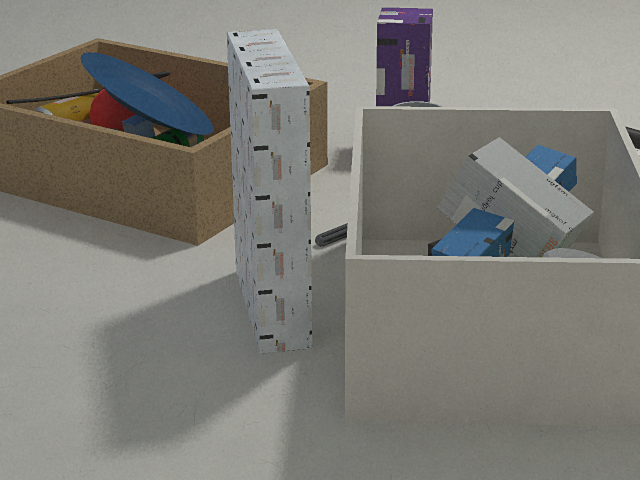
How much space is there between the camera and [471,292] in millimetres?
1167

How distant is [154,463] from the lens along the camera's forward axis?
1.17 metres

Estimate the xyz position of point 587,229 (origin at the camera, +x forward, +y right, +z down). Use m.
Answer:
(1.563, 0.319, -0.013)

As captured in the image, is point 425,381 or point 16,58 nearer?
point 425,381

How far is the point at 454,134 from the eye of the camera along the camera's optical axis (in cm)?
151.9

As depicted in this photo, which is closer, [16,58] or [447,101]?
[447,101]

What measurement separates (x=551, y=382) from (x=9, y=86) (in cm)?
93.3

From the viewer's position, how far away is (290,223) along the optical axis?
1.29 meters

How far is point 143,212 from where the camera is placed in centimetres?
160.5

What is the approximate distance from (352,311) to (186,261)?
1.331 feet

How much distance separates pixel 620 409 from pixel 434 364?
17.9 centimetres

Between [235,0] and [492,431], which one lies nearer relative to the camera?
[492,431]

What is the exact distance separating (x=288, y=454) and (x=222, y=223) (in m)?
0.49

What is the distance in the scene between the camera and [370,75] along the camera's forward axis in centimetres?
215.7

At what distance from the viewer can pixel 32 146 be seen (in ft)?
5.47

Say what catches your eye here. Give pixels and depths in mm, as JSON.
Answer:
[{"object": "box", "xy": [516, 199], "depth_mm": 1299}, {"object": "cube", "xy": [138, 126], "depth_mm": 1675}]

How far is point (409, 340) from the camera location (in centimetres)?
119.1

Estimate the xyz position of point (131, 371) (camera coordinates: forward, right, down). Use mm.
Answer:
(1316, -189, 132)
